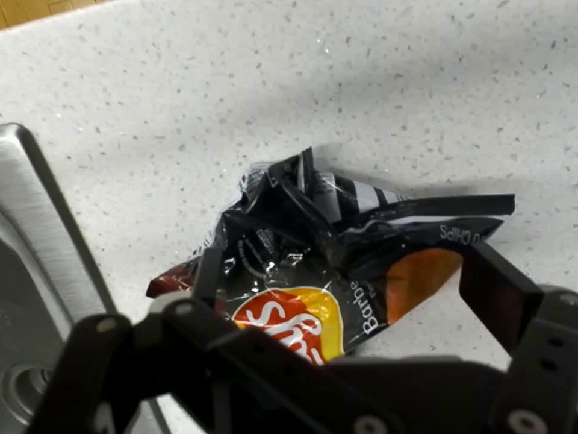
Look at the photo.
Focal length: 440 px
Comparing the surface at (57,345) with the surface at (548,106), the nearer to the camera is the surface at (548,106).
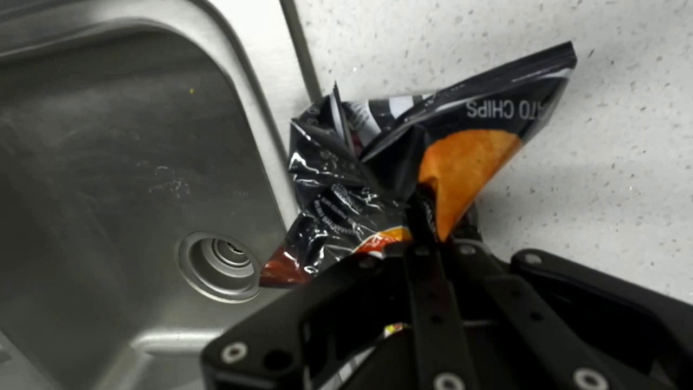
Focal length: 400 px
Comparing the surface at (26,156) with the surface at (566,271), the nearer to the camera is the surface at (566,271).
